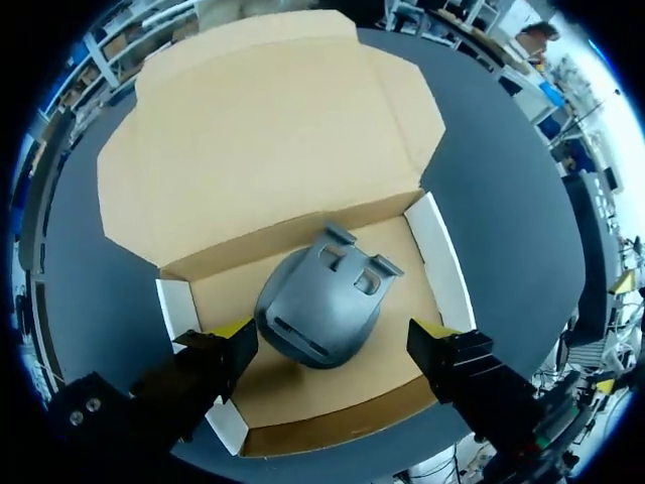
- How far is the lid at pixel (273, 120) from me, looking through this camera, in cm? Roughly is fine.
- 11 centimeters
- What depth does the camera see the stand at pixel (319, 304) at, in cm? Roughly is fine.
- 13 centimeters
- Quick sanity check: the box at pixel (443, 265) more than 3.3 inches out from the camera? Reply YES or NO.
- YES
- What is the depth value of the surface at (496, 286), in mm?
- 173 millimeters
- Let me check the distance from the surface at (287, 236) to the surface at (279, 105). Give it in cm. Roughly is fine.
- 9 centimeters
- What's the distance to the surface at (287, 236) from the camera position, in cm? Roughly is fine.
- 14 centimeters
